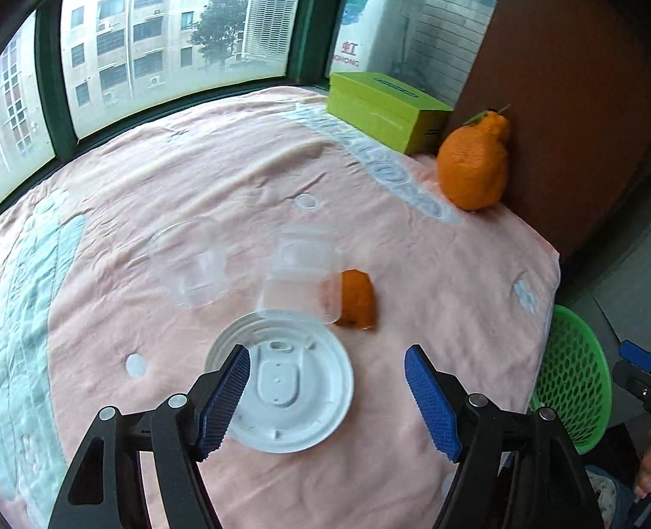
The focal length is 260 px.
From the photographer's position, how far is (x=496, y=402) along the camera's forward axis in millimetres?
168

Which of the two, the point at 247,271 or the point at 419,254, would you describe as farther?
the point at 419,254

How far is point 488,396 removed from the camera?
17.1 cm

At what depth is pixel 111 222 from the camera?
0.225 metres

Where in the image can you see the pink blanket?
[411,264]

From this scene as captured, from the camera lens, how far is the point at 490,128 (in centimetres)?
26.0

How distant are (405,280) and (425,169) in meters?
0.225

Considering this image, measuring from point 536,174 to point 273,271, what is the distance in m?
0.403

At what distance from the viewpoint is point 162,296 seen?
0.187 meters

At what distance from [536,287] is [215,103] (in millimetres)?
656

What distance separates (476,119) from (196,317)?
0.396 meters

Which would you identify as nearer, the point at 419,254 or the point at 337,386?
the point at 337,386

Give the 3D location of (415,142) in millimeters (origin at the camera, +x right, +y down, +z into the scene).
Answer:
(144, -198, 378)

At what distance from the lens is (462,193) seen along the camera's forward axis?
305 millimetres

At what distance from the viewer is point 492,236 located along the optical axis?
307 mm

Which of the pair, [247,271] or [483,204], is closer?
[247,271]

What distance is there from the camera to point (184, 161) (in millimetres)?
304

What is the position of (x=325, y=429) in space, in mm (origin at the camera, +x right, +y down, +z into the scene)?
(0, 100, 139)
